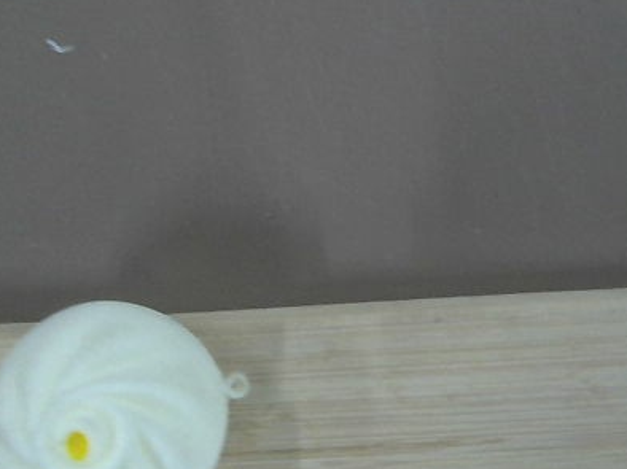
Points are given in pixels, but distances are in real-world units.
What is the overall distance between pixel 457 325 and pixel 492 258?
0.086 ft

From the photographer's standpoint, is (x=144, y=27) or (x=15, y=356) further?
(x=144, y=27)

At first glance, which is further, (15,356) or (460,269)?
(460,269)

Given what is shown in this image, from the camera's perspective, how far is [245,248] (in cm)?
22.2

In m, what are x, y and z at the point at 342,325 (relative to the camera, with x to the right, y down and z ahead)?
(0.008, 0.025, 0.208)

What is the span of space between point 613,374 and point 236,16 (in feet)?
0.493

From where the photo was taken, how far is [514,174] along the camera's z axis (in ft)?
0.720

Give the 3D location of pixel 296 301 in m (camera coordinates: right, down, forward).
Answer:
(-0.005, 0.020, 0.223)

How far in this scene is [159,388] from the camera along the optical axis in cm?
17.6

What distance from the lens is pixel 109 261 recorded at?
8.75 inches

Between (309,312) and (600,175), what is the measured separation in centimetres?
9.7

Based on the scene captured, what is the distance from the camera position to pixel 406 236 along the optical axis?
22.1cm

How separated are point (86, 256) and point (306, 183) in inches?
2.69

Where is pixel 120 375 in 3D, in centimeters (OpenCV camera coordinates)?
(-4.5, 3.3, 17.4)

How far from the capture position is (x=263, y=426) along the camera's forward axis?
0.687 feet

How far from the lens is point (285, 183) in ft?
0.724

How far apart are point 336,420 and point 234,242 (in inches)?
2.34

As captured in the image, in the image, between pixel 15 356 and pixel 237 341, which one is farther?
pixel 237 341

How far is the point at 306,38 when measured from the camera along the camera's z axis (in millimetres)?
219

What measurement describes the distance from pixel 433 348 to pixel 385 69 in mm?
83

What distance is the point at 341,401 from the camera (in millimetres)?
209
